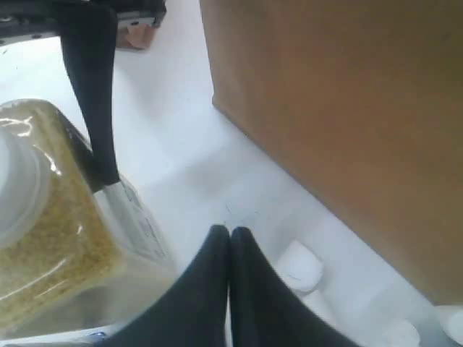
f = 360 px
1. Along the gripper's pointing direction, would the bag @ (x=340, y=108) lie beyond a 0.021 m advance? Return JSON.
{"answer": true}
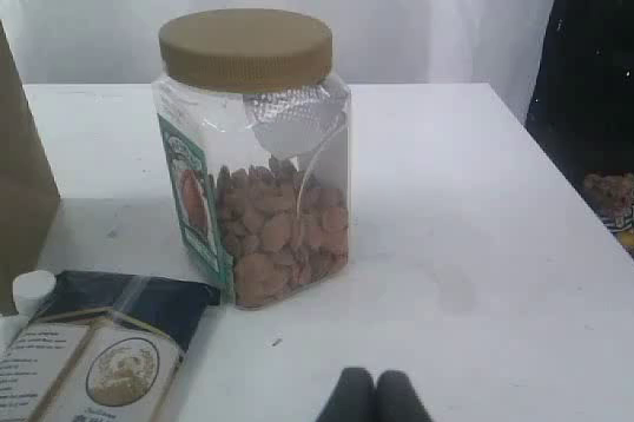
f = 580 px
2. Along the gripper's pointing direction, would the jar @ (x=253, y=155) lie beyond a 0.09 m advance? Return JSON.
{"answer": true}
